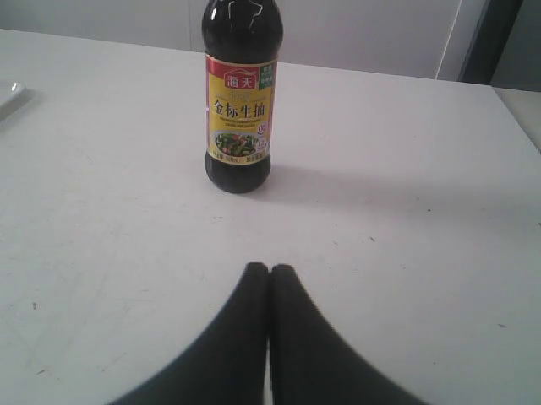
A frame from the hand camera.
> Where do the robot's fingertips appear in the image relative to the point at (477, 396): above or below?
above
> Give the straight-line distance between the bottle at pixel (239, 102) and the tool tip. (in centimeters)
24.3
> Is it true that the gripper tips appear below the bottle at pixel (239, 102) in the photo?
yes
